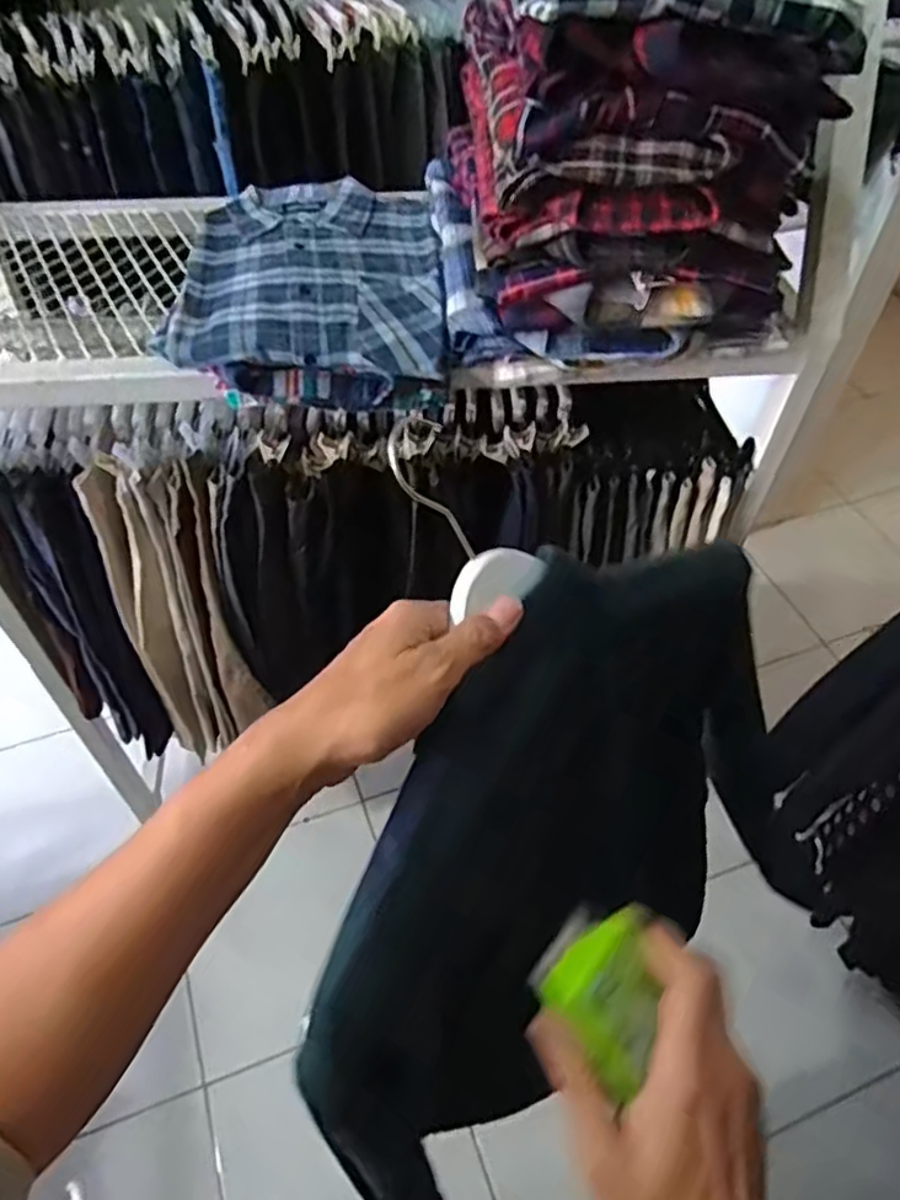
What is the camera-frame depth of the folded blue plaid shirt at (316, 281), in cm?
83.3
